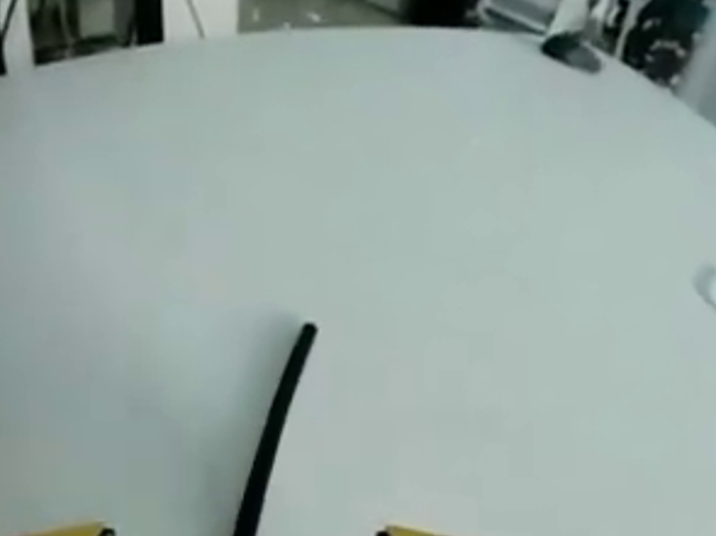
(1) Looking at this photo, what's the depth of the spot at 57,517 (centimetres)? Format: JSON
Solution: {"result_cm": 12.2}
(2) Which is nearer in depth, the spot at 602,169 or the spot at 49,47? Format: JSON
Solution: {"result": "spot at 602,169"}
(3) Which one's further back, the spot at 649,415 or the spot at 366,532? Format: JSON
Solution: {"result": "spot at 649,415"}
(4) For the spot at 42,510 and the spot at 515,18, whose distance to the camera is larger? Format: JSON
Solution: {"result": "spot at 515,18"}
